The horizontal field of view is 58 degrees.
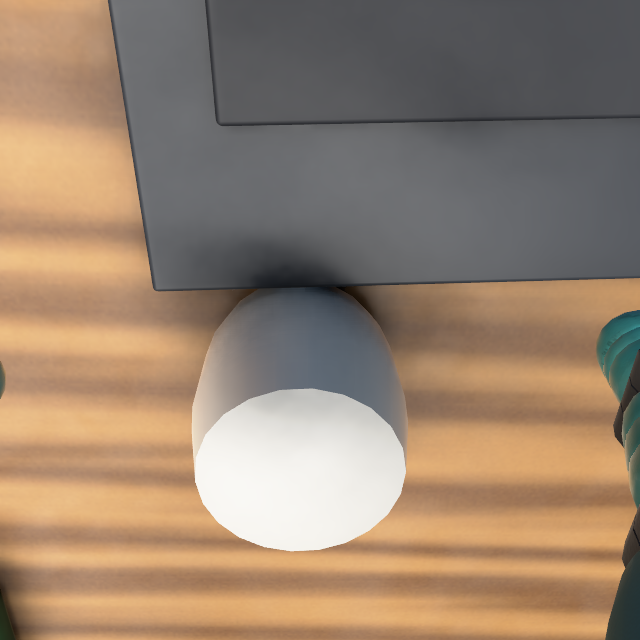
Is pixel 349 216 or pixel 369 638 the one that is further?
pixel 369 638

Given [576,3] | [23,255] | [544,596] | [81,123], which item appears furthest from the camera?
[544,596]

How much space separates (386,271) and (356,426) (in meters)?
0.07

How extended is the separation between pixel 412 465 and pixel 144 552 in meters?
0.14

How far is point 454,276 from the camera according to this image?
218 mm

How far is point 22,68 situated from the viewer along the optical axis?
0.19 m

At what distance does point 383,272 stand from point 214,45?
9.5 cm

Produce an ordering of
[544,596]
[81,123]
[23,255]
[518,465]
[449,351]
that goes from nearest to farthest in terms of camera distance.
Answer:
1. [81,123]
2. [23,255]
3. [449,351]
4. [518,465]
5. [544,596]

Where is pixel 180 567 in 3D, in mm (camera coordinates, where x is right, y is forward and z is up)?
(-73, 305, -130)

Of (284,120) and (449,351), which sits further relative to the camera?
(449,351)

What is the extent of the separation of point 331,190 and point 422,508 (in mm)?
173

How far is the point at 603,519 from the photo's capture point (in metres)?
0.30

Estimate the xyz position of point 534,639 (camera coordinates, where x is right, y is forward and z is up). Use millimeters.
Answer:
(127, 343, -189)

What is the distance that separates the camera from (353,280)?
0.714ft

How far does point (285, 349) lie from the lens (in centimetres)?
18.1

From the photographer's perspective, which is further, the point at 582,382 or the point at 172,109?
the point at 582,382

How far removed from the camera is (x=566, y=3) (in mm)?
172

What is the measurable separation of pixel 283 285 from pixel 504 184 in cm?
8.7

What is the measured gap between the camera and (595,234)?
213 mm

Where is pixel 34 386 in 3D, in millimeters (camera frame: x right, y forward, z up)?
(-123, 251, -29)

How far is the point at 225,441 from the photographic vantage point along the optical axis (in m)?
0.17

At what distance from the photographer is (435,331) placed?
0.25 meters

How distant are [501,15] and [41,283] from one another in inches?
7.45
